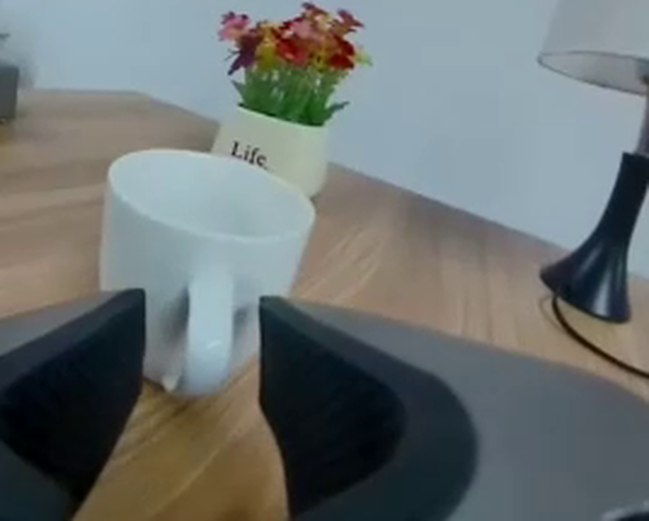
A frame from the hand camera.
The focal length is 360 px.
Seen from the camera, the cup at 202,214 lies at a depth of 15.8 cm.
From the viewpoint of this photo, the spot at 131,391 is 10.5 cm away.
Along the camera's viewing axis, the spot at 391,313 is 25.3 cm out.
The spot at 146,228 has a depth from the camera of 10.9 cm.
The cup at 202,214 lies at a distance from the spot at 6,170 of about 21.3 cm.
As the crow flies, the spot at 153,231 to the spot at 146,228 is 0.3 cm.
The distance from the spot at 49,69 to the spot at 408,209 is 227.6 cm.
